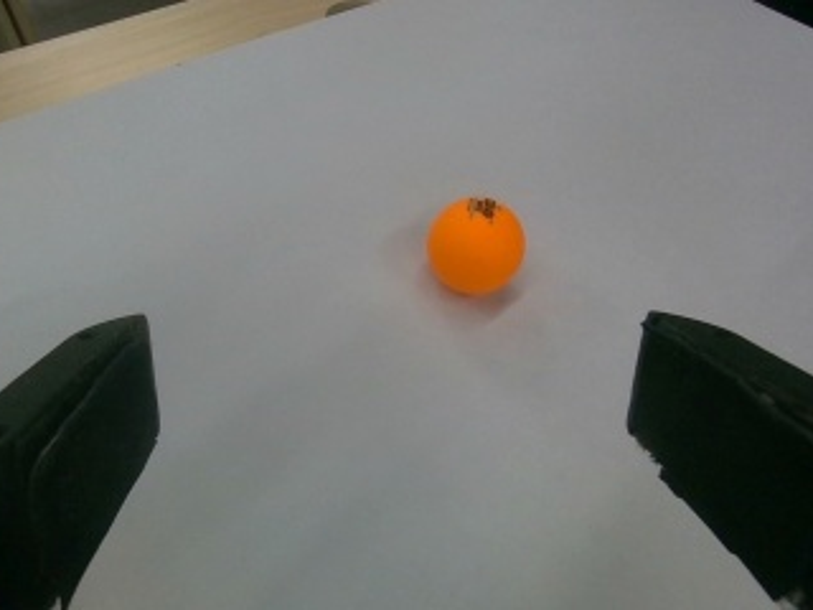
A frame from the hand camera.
- the small orange ball real width (centimetres): 3.8
